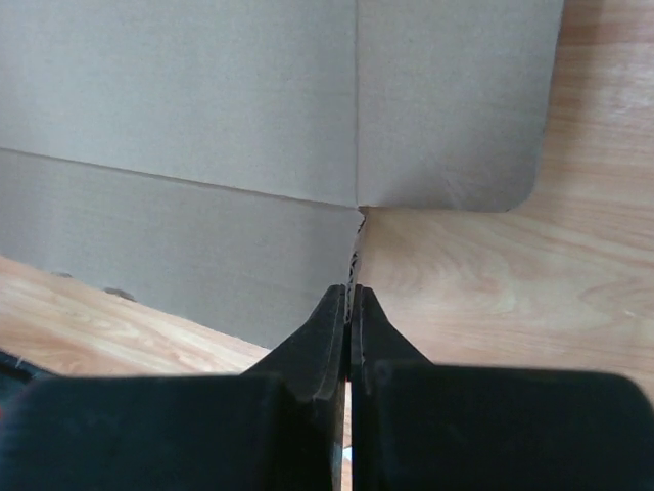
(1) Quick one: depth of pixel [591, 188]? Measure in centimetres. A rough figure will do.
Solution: Around 12 cm.
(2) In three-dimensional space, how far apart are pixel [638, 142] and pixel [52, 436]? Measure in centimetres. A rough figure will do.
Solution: Around 14 cm.
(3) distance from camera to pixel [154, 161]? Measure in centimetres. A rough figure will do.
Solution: Around 19 cm.
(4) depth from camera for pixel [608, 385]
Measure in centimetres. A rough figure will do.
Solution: Around 3 cm.
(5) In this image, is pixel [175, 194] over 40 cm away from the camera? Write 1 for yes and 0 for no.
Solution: 0
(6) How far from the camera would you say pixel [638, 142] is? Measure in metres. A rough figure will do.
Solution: Around 0.11 m.
